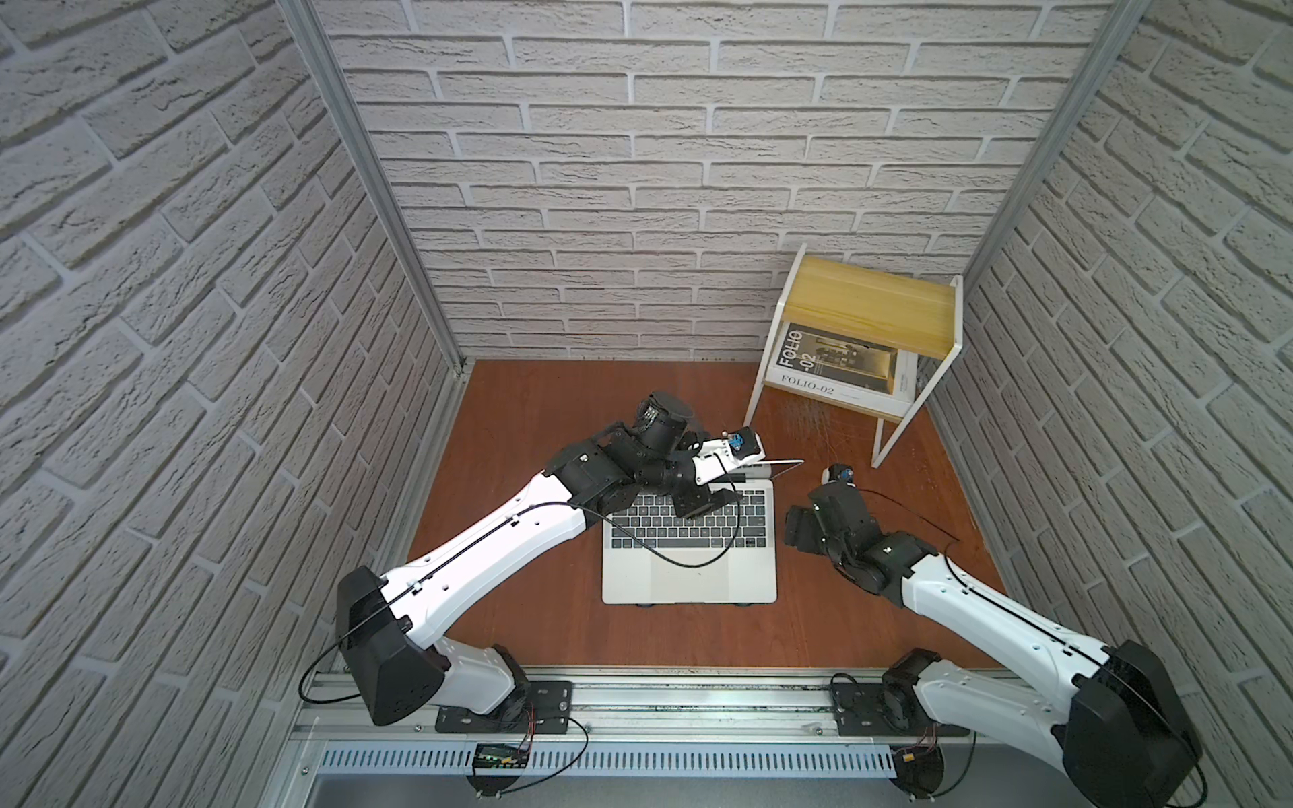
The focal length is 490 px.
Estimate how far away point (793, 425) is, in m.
1.112
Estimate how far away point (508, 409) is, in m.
1.143
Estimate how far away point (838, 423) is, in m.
1.116
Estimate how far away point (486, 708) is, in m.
0.618
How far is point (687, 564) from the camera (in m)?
0.486
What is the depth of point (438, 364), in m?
1.200
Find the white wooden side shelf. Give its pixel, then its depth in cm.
(902, 311), 86.7 cm
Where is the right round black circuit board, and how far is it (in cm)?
(918, 767), 71.5 cm
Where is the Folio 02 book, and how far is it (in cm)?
(811, 358), 96.2 cm
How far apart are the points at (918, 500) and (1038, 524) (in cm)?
19.5
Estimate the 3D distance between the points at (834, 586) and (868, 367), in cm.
41.8
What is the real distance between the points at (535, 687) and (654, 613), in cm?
21.9
